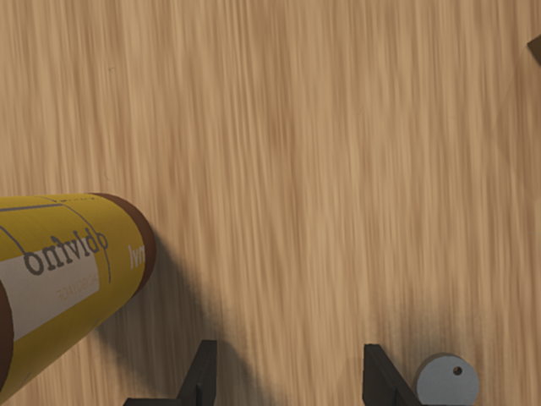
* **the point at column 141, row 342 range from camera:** 6.5 inches.
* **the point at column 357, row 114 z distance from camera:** 6.3 inches.
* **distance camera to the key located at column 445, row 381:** 6.4 inches.
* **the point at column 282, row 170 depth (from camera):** 6.4 inches.
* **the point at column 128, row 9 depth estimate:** 6.2 inches.
